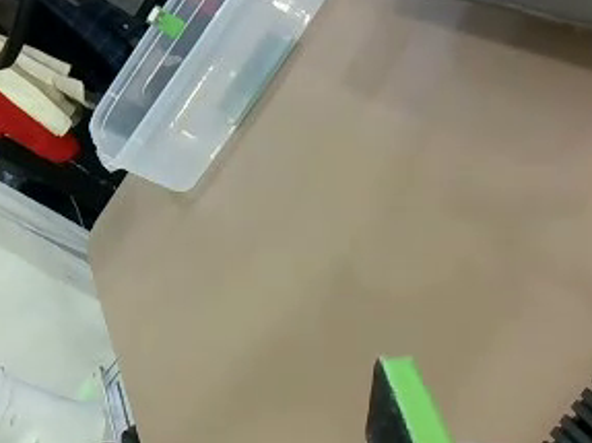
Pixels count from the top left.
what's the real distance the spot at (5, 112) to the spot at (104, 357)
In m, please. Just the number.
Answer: 0.78
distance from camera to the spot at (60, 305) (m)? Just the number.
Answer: 2.03
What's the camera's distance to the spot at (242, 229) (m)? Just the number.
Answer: 0.71
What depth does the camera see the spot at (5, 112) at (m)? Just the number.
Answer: 1.97
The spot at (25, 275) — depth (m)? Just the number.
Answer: 1.96
